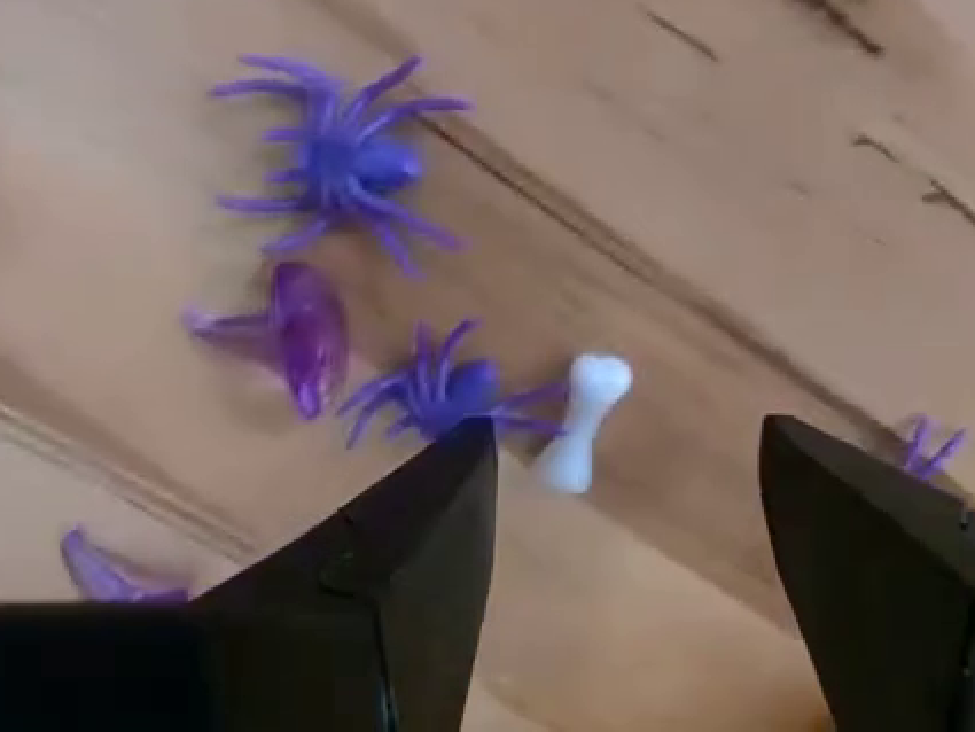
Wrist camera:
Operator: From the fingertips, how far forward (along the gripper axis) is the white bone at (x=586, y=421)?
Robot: 0.9 cm along the approach axis.
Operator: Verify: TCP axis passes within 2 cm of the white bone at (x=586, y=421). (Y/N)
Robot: Y
